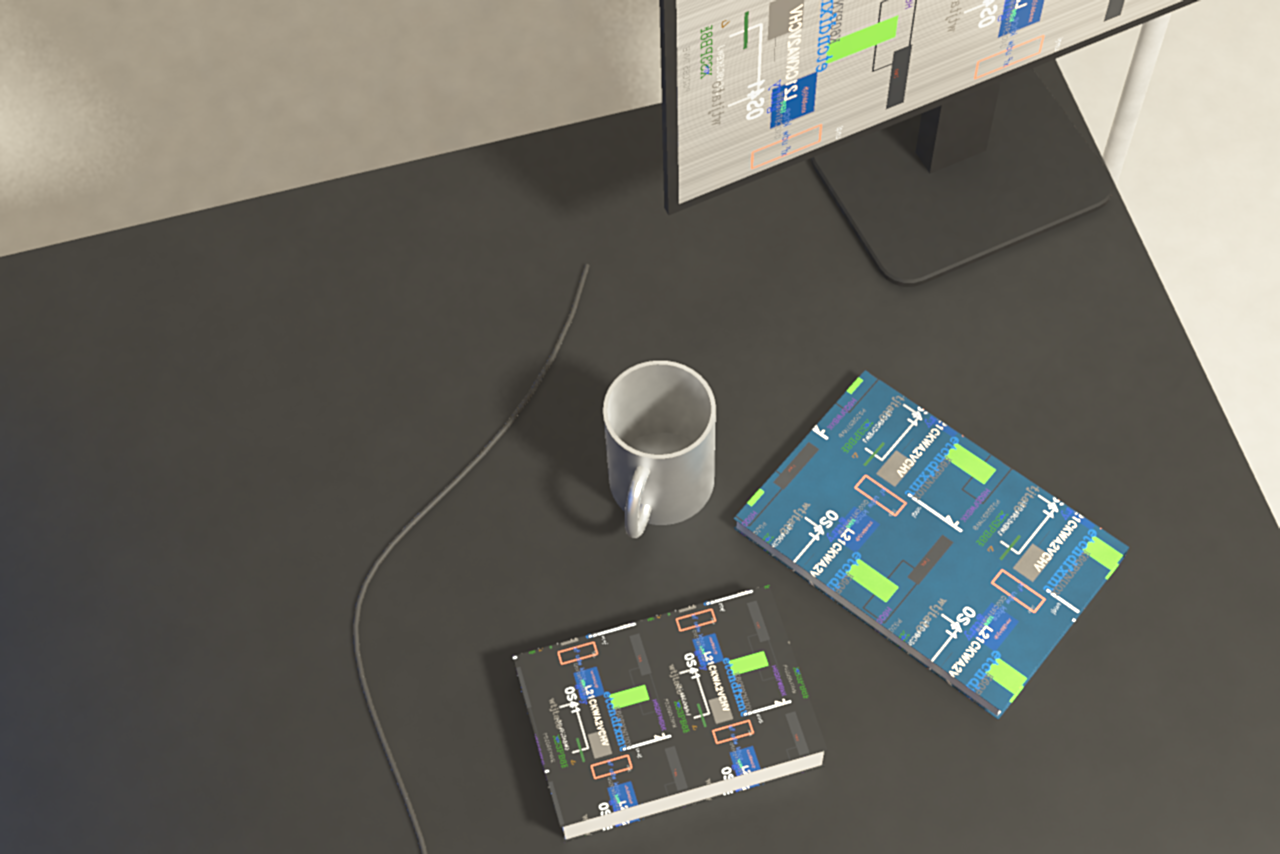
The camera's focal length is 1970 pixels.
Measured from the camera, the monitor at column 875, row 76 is 1.50 meters away.
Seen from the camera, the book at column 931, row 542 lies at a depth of 1.50 meters.
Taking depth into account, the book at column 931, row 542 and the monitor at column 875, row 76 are 0.36 meters apart.
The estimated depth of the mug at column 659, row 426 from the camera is 1.56 meters.
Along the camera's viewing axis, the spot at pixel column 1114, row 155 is 2.49 meters out.
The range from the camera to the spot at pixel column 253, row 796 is 1.44 meters.
